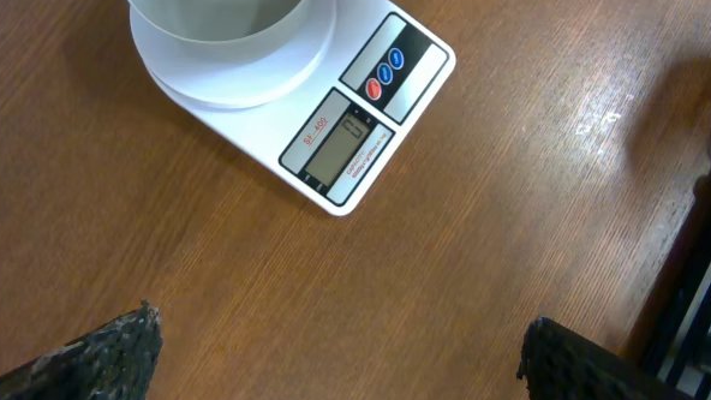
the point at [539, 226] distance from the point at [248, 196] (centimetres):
21.8
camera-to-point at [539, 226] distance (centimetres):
29.1
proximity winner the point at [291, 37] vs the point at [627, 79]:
point at [291, 37]
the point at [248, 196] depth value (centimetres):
28.8
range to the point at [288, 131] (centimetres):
27.3
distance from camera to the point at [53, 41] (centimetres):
30.3
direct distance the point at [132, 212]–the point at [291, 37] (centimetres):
17.1
